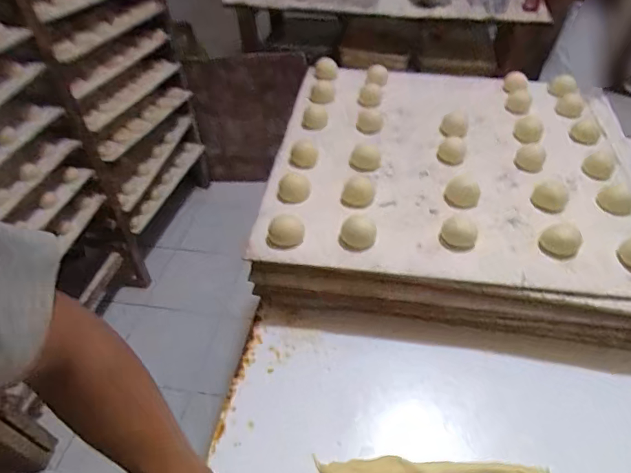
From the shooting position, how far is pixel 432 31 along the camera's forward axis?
1.89 metres

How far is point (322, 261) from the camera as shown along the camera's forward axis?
1.954 ft

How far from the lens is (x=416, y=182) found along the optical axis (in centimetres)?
72.0

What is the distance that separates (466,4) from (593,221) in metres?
1.60

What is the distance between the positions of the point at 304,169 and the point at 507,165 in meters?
0.35

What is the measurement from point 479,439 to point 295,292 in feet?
1.00

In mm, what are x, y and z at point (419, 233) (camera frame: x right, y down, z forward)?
(152, -4, 633)

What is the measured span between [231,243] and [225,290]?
0.07 meters

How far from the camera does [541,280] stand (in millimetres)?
568

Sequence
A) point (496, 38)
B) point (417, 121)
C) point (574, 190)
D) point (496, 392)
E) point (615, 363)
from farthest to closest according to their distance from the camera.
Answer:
point (496, 38)
point (417, 121)
point (574, 190)
point (615, 363)
point (496, 392)

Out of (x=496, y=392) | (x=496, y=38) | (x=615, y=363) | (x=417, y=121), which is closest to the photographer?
(x=496, y=392)

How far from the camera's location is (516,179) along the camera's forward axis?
0.73 m

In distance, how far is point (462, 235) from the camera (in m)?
0.61

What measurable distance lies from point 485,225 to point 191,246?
0.41 metres

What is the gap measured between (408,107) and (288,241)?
0.43m

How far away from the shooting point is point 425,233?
0.63m

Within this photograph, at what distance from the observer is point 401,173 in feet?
2.44

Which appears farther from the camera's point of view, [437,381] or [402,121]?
[402,121]

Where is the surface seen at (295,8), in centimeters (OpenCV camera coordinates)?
(-7.1, -84.4, 168.4)

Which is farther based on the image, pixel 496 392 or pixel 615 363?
pixel 615 363

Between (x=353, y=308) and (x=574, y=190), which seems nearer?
(x=353, y=308)

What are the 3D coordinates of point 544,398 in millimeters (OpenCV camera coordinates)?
(311, 221, 574)

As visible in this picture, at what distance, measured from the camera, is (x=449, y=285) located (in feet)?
1.87
